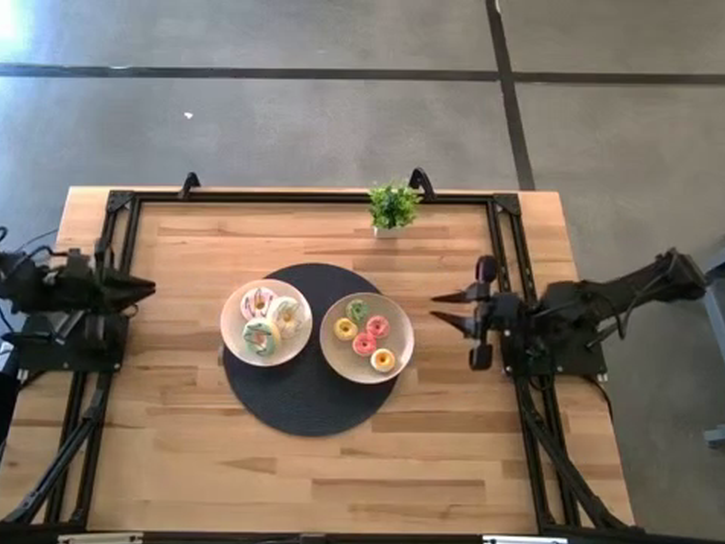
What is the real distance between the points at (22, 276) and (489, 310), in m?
0.719
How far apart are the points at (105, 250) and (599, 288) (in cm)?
81.3
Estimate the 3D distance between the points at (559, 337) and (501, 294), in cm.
24.5
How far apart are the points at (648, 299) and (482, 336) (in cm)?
34.6
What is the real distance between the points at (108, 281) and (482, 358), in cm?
61.0
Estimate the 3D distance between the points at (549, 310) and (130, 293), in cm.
64.7
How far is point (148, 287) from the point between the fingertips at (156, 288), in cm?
1.3
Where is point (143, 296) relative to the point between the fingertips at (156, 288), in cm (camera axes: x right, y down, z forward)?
-1.6, 1.2, -1.1
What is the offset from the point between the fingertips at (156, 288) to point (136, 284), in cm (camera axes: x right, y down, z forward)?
-3.0, -0.8, -0.8
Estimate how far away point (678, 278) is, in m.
0.800
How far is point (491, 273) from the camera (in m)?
0.794
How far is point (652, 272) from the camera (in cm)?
80.7
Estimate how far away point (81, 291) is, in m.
0.730
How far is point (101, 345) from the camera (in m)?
0.738
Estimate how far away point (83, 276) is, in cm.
70.9
